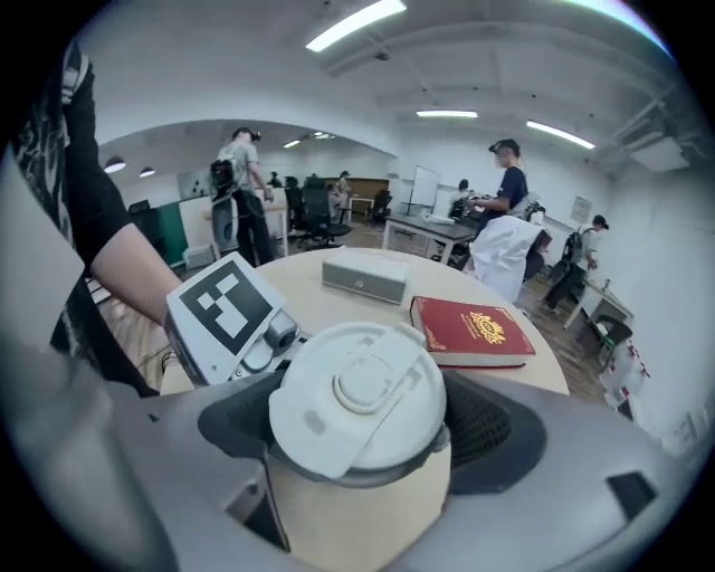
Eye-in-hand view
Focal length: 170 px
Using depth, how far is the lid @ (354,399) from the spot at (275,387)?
about 3.9 cm
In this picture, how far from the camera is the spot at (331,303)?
about 43.7 cm
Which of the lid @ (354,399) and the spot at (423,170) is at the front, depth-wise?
the lid @ (354,399)
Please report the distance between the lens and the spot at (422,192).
about 388.6 cm
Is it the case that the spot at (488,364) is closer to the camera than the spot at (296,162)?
yes
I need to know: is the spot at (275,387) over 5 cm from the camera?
yes
